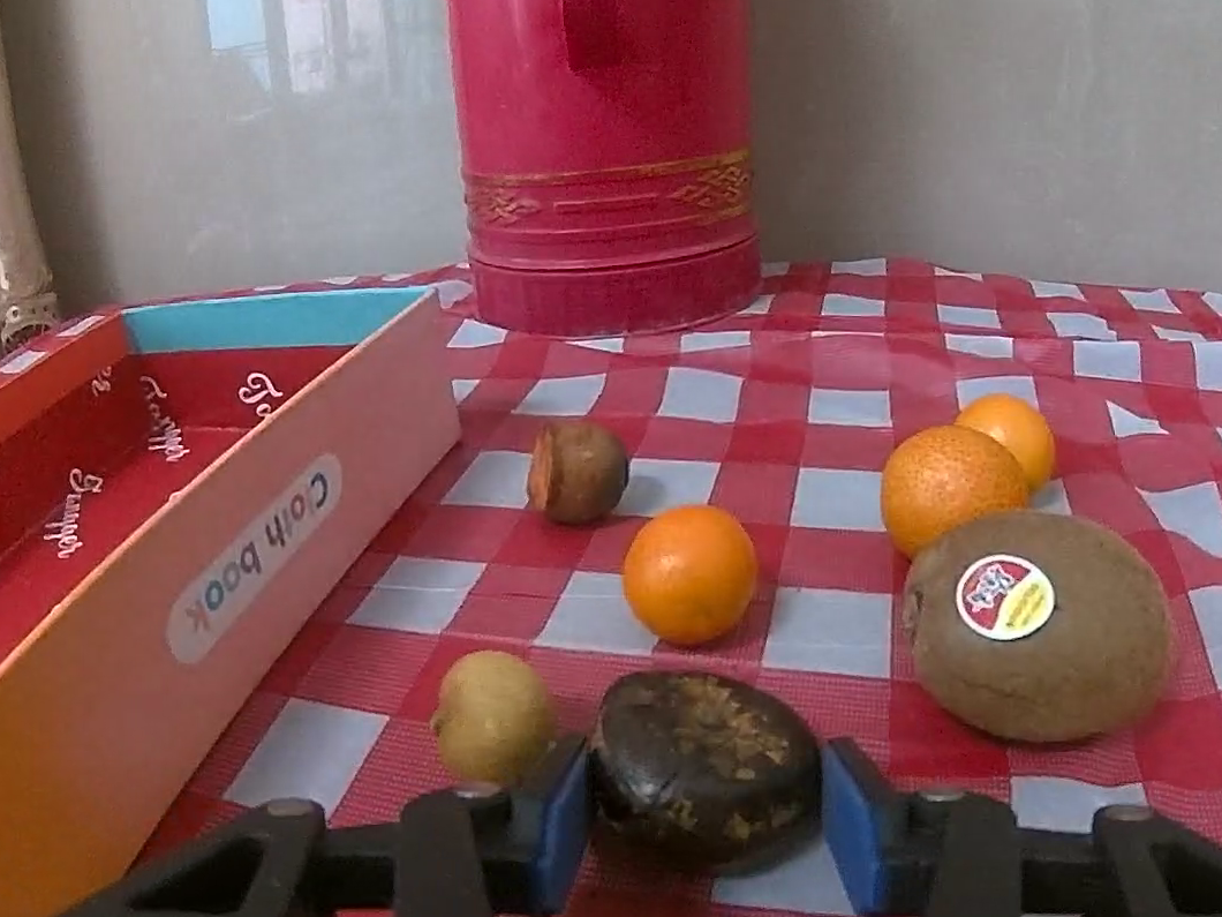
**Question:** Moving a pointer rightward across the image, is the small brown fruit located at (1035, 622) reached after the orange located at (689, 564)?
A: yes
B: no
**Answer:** A

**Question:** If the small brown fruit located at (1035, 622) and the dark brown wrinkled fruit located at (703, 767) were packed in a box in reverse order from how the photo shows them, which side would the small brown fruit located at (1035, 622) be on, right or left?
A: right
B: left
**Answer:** B

